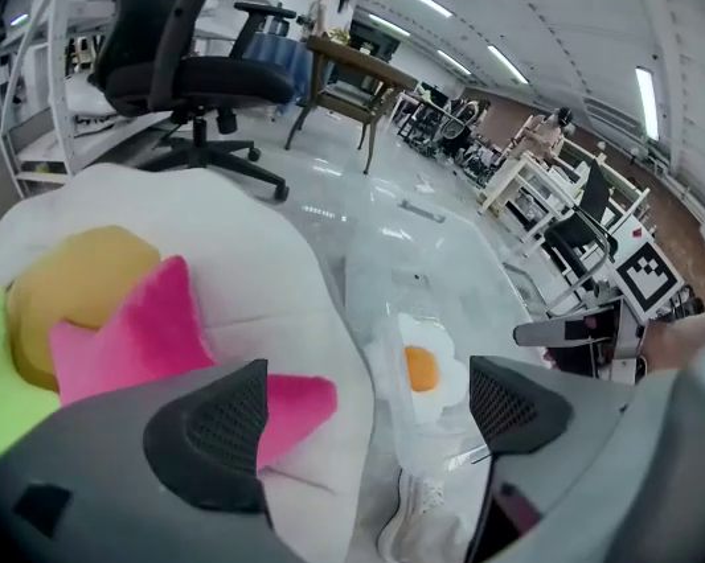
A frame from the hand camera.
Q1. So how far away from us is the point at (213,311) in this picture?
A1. About 23.1 centimeters.

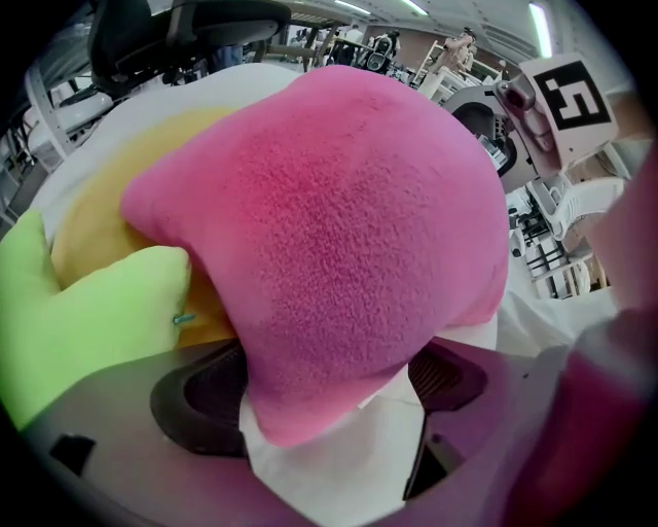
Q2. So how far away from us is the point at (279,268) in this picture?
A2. About 6.3 centimeters.

